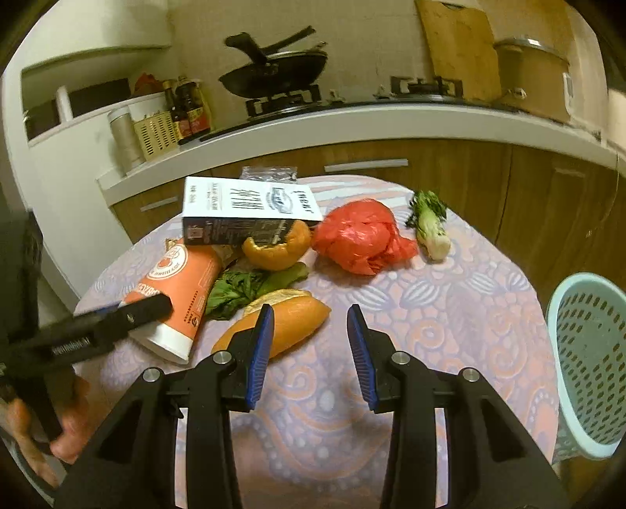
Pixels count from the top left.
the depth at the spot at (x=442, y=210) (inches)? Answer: 9 inches
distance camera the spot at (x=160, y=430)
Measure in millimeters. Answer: 48 millimeters
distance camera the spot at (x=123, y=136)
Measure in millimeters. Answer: 445 millimeters
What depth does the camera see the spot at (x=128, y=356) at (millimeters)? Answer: 173 millimeters
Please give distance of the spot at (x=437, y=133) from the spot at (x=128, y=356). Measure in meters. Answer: 0.51 meters
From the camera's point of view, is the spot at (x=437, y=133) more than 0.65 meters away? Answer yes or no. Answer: no
